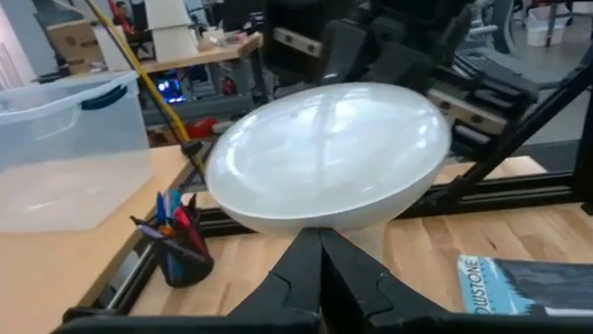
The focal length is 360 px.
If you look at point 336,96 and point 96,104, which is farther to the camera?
point 96,104

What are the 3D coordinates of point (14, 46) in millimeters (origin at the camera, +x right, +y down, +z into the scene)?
(-3246, -1385, 4064)

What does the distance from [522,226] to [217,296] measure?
48.3cm

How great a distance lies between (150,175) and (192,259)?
17.66 inches

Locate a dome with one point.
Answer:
[332,157]

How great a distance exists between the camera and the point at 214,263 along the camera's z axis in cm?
59.2

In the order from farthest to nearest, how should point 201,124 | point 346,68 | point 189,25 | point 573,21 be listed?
point 573,21
point 201,124
point 189,25
point 346,68

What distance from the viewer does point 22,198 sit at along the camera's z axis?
0.708 m

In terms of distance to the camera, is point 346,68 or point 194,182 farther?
point 194,182

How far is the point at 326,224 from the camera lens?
11.4cm

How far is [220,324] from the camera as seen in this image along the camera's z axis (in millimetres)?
34

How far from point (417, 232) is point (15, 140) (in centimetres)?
71.6

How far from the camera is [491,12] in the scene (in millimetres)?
3298

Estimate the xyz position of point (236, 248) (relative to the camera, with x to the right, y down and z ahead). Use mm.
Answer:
(-105, 144, 619)

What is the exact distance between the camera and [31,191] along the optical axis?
0.697 metres

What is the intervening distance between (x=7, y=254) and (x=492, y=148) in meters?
0.862

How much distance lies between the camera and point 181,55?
2.236 meters

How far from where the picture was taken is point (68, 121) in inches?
25.26
